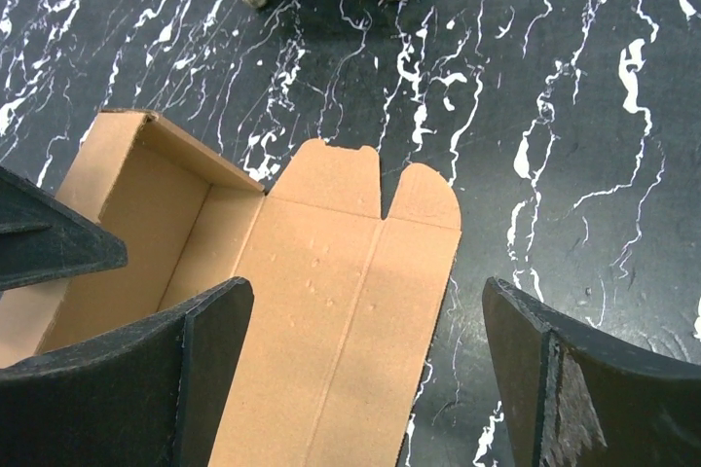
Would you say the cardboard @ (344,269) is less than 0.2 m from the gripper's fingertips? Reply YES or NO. YES.
